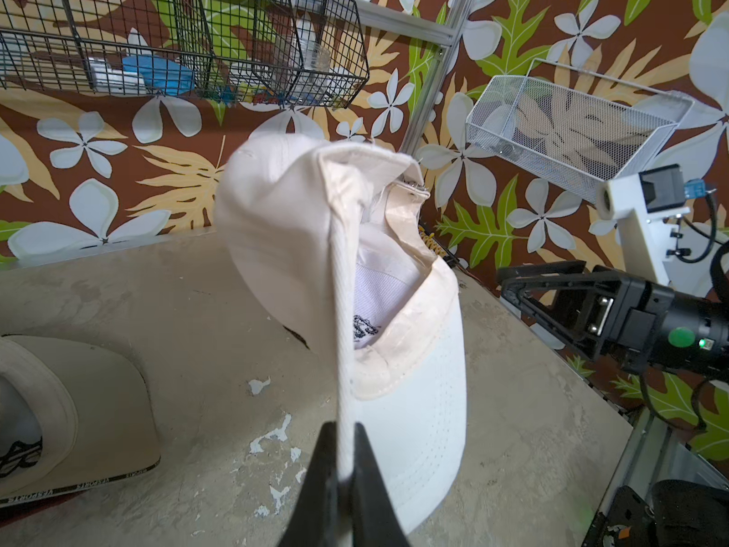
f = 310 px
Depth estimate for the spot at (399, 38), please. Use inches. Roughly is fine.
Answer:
Depth: 25in.
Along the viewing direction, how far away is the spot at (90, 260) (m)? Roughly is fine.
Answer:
I'd estimate 0.47m.
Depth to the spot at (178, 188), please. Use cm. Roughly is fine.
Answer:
55cm from the camera.
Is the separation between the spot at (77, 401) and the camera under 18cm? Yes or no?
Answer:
no
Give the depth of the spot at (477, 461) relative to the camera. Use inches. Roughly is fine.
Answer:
The depth is 18in.
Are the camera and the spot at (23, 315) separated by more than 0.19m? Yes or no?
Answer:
yes
